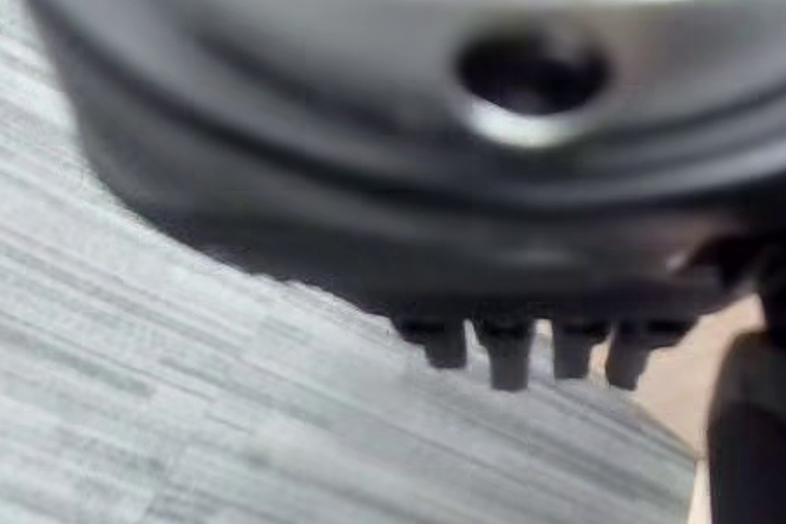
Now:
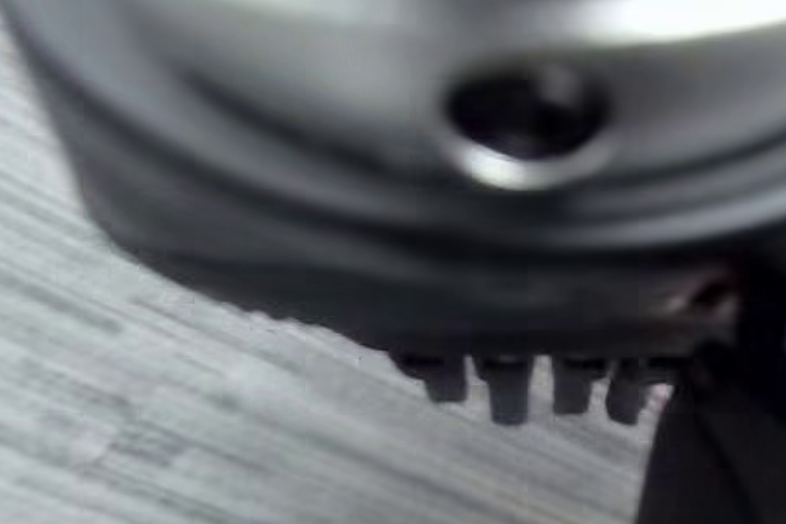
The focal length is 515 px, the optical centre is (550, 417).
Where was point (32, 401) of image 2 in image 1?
[67, 470]
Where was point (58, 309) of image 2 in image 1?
[89, 376]
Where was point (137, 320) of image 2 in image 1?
[167, 381]
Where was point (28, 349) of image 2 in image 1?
[60, 416]
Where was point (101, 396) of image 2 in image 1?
[136, 460]
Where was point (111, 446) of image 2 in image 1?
[148, 510]
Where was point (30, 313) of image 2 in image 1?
[61, 380]
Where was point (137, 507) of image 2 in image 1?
out of view
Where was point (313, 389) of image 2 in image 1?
[340, 441]
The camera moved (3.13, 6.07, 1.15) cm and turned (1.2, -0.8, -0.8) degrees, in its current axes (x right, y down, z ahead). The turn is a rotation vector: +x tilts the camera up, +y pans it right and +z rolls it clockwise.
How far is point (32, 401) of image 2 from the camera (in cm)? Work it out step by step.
Match in image 1: (67, 470)
Lens distortion: small
With the camera's turn undone = (67, 470) rotated by (-1.2, 0.8, 0.8) degrees = (79, 474)
Parallax in y = 474 - 401 = 73 px
Pixels from centre = 474 - 417 = 57 px
Depth = (focal length * move down - pixels from centre * move ahead) / parallax = (515 * 6.07 - 57 * 1.15) / 73 = (3126.05 - 65.55) / 73 = 3060.5 / 73 = 41.9 cm
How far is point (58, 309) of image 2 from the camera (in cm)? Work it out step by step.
Match in image 1: (89, 376)
Lens distortion: small
With the camera's turn undone = (89, 376) rotated by (-1.2, 0.8, 0.8) degrees = (103, 381)
Parallax in y = 381 - 309 = 72 px
Pixels from centre = 381 - 417 = -36 px
Depth = (focal length * move down - pixels from centre * move ahead) / parallax = (515 * 6.07 - (-36) * 1.15) / 72 = (3126.05 - (-41.4)) / 72 = 3167.45 / 72 = 44.0 cm
